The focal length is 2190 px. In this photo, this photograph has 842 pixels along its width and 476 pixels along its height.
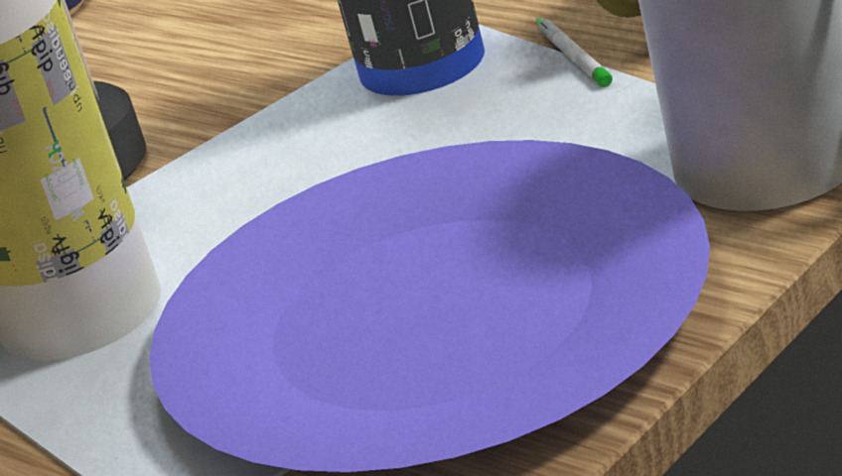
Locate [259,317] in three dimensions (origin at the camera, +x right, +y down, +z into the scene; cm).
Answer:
(-6.9, 3.4, 93.8)

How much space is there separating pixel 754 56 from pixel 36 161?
0.299m

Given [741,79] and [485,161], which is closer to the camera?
[741,79]

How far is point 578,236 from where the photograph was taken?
936mm

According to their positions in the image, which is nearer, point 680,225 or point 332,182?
point 680,225

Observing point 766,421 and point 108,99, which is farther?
point 766,421

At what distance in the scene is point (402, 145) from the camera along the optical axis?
105.3 centimetres

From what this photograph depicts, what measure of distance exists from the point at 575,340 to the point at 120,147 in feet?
1.019

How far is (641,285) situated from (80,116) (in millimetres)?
246

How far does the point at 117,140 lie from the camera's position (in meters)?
1.080

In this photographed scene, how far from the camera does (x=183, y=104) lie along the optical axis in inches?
45.31

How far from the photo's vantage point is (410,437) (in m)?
0.831

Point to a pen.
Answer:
(575,53)

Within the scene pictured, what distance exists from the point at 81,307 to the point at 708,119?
0.280m

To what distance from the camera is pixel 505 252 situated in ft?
3.089

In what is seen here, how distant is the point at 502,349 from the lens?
880 mm

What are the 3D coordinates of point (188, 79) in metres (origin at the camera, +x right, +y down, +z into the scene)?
(-0.125, -0.085, 1.175)

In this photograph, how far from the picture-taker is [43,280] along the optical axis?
0.938 meters
